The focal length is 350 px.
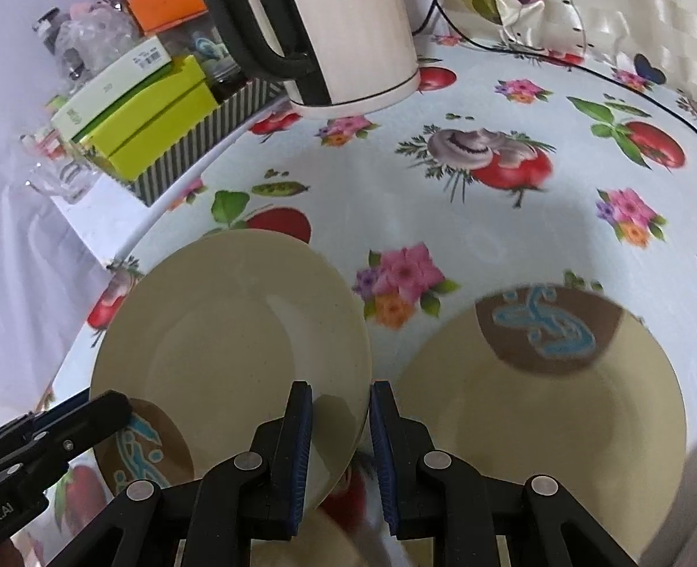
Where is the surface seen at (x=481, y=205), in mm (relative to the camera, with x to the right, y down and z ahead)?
(86, -51, 215)

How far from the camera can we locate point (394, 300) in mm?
196

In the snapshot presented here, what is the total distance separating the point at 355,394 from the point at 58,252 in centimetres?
106.9

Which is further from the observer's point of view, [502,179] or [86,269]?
[86,269]

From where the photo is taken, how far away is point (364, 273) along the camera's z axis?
0.690ft

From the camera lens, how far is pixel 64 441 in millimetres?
103

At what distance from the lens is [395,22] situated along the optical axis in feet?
0.841

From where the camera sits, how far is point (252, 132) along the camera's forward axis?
1.134ft

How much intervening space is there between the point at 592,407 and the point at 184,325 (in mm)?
202

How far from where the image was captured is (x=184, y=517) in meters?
0.059

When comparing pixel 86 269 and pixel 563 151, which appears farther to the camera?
pixel 86 269

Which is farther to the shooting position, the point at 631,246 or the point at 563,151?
the point at 563,151

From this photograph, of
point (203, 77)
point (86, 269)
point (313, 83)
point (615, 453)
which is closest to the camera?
point (615, 453)

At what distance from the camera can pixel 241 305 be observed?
159 millimetres

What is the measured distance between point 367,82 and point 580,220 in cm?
21.5

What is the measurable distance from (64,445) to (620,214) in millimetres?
334

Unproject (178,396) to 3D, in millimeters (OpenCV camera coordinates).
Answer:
(-81, 53, 148)

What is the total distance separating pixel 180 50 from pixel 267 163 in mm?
350

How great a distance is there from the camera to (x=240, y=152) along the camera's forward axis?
0.328 meters

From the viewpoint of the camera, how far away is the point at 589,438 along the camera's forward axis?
0.400 ft

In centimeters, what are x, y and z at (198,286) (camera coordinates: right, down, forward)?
(-7.5, 0.1, 16.7)

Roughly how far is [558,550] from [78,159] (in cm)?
70.8

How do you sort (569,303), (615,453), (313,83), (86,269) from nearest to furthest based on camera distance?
(615,453)
(569,303)
(313,83)
(86,269)
